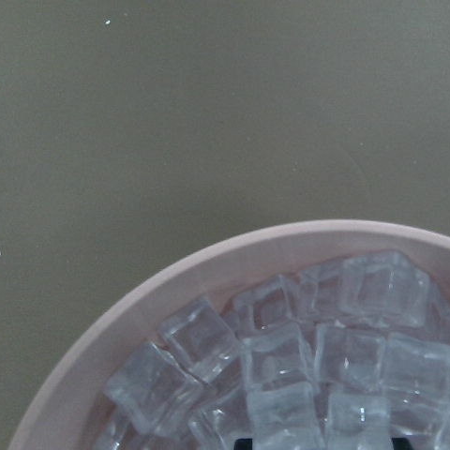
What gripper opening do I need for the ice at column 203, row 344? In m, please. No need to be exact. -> about 0.02 metres
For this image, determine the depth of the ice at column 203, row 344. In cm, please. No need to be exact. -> about 16 centimetres
